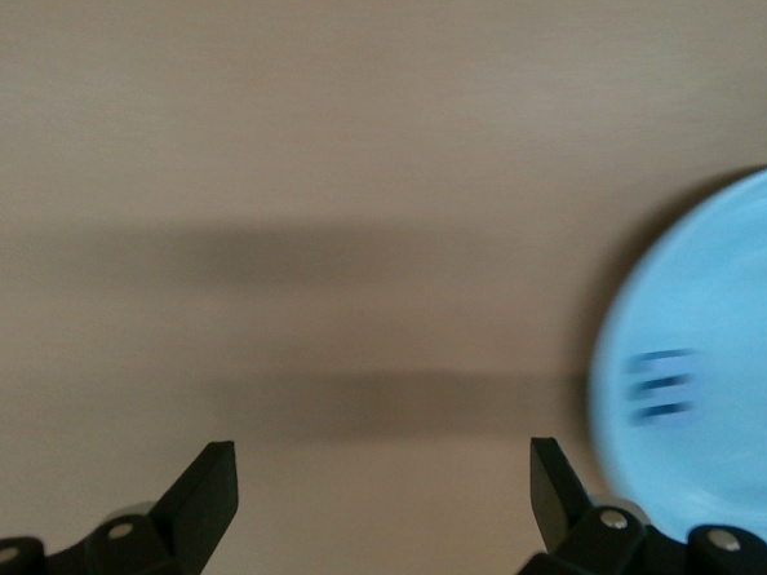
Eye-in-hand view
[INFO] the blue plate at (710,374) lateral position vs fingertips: Right: 14.8 centimeters.
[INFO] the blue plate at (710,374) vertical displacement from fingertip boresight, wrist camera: Up: 0.2 centimeters.
